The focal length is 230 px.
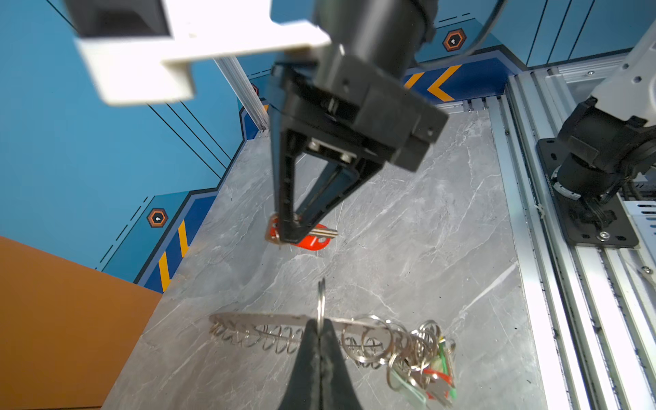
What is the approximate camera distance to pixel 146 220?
0.52 meters

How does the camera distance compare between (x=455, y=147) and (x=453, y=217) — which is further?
(x=455, y=147)

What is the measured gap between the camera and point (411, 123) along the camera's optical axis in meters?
0.10

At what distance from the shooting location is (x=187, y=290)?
53.4 centimetres

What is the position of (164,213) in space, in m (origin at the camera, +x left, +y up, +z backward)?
(0.377, -0.028, -0.559)

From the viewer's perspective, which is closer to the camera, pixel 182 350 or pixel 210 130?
pixel 182 350

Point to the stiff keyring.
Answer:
(262,318)

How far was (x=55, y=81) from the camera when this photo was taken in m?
0.40

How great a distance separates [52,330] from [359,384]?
517 mm

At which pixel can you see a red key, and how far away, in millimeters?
(314, 241), 170 millimeters

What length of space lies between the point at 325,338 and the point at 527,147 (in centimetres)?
55.8

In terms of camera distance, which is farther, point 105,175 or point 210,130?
point 210,130

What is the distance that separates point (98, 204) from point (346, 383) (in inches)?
22.98

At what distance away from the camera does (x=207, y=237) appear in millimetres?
611

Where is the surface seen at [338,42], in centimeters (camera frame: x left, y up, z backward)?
(-0.8, 6.4, -10.1)

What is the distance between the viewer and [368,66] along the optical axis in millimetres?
79

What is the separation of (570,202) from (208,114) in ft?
2.67

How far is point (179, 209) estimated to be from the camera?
0.59m

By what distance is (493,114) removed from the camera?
1.694ft
